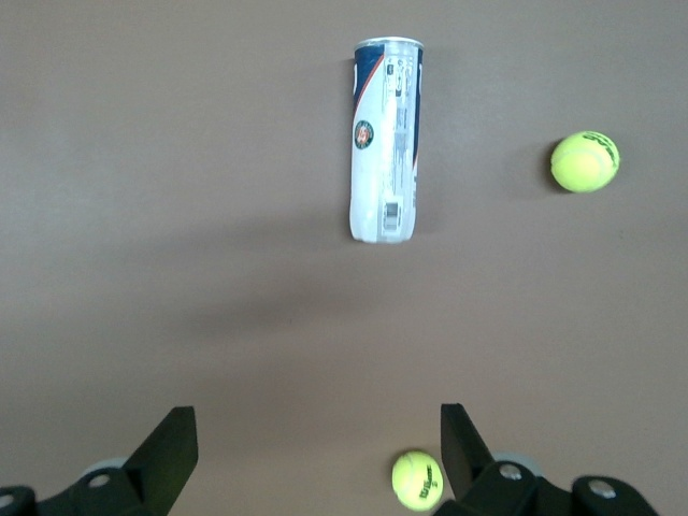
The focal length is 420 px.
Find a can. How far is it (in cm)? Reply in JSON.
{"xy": [388, 63], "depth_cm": 42.0}
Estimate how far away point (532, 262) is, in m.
0.53
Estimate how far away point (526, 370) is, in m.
0.56
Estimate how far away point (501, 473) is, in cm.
10.4
